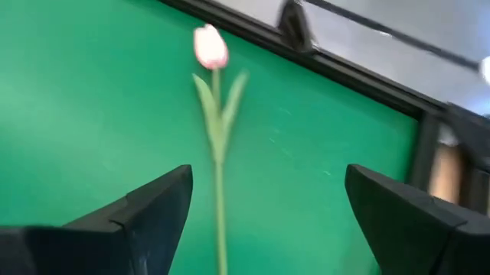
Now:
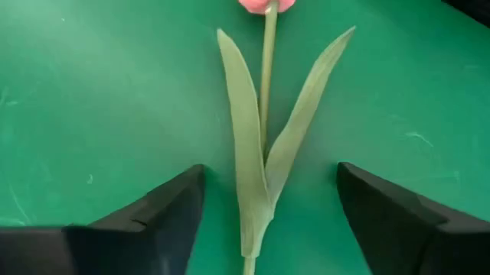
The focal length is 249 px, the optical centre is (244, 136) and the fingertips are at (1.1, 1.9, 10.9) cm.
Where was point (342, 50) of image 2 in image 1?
[245, 82]
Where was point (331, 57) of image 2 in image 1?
[241, 84]
